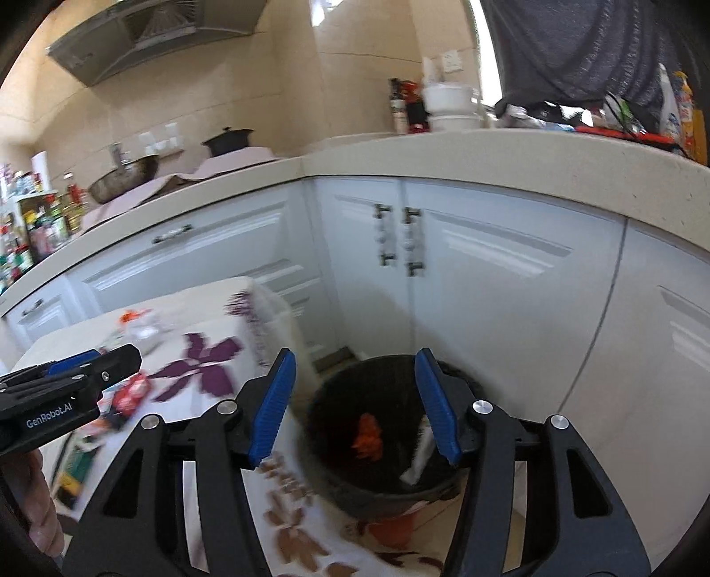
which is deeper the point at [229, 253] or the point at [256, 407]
the point at [229, 253]
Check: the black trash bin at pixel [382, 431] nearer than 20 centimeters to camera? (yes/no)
no
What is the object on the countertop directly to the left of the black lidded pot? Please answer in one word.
Wok
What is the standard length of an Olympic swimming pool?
50 metres
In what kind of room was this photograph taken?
The photograph was taken in a kitchen.
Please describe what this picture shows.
A gripper with blue-padded jaws is positioned in front of a dark round bin, beside a table with a floral cloth and white cabinets beneath a pale countertop.
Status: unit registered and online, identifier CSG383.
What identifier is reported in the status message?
The identifier is CSG383.
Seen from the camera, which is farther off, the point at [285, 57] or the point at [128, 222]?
the point at [285, 57]
